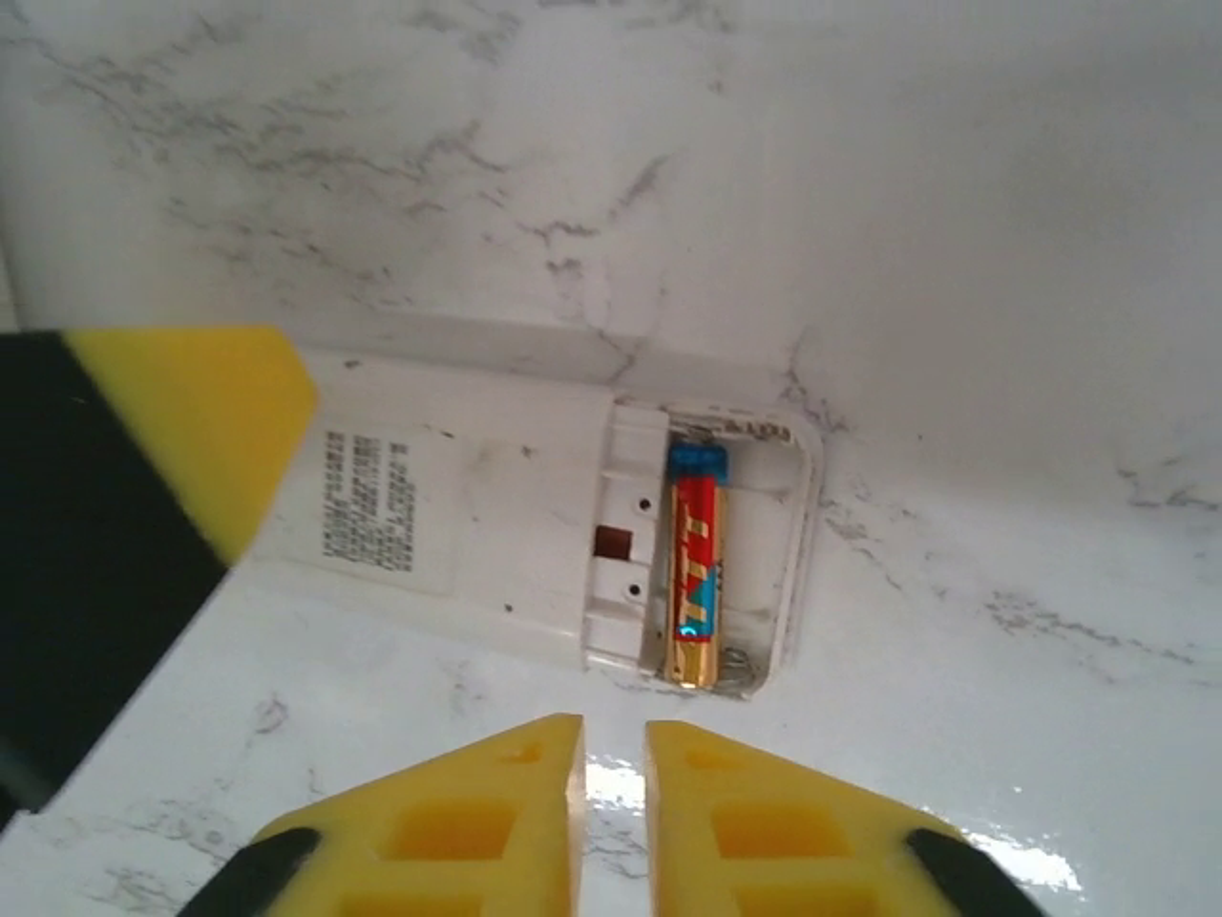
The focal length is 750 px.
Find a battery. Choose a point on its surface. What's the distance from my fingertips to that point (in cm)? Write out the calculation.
Where the fingertips would meet: at (615, 755), depth ≈ 9.3 cm
Battery: at (697, 467), depth ≈ 12.8 cm
Ahead = object depth − fingertip depth = 12.8 − 9.3 = 3.5 cm
Right of the fingertips ≈ 1.4 cm
Down from the fingertips ≈ -3.6 cm
Straight-line distance = √(ahead² + right² + down²) = √(3.5² + 1.4² + (-3.6)²) = 5.2 cm
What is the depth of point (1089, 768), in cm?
12.5
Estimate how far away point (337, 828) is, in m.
0.064
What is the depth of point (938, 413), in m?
0.126
